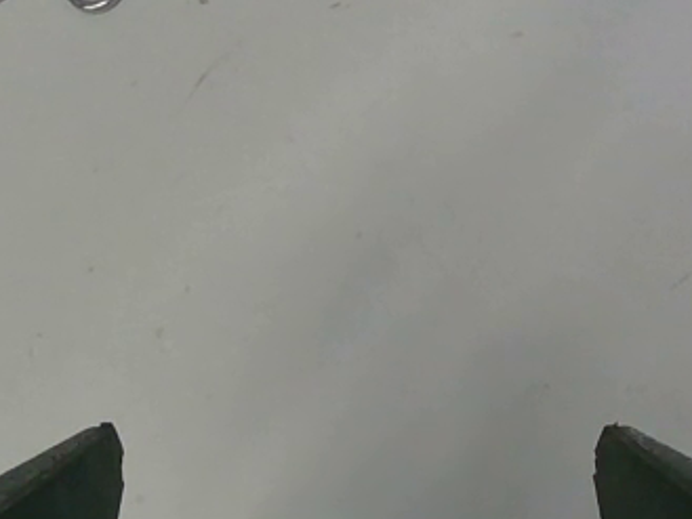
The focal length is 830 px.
### Checking: how far is the pale table located at <417, 156> from my camera right now, in cm? Return JSON.
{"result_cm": 33.5}

### How far off is the spot at pixel <636, 219> from whoever took this picture, in cm? Return JSON.
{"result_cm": 31.9}

### In the actual world, the spot at pixel <501, 171> is how far from the pale table located at <417, 156>, in cm? Return JSON.
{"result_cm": 3.4}

